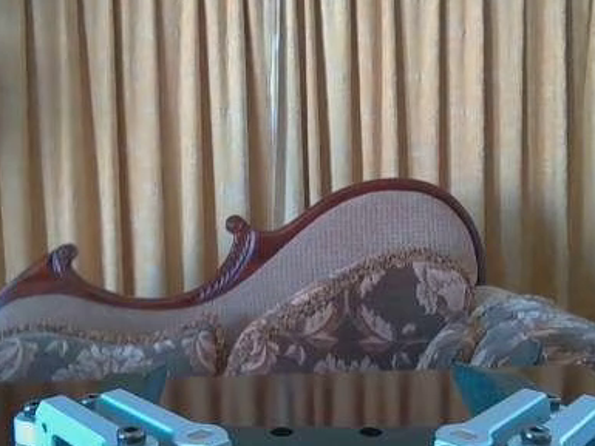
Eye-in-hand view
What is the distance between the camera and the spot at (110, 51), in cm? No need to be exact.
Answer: 244 centimeters
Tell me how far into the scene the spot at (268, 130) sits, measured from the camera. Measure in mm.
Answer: 2497 millimeters
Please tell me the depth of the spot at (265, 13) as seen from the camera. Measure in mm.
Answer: 2467 millimeters
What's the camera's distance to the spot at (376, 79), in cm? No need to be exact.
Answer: 255 centimeters
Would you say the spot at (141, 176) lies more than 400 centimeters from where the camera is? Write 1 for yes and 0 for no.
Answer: 0
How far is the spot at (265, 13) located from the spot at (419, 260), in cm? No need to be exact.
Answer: 129 centimeters
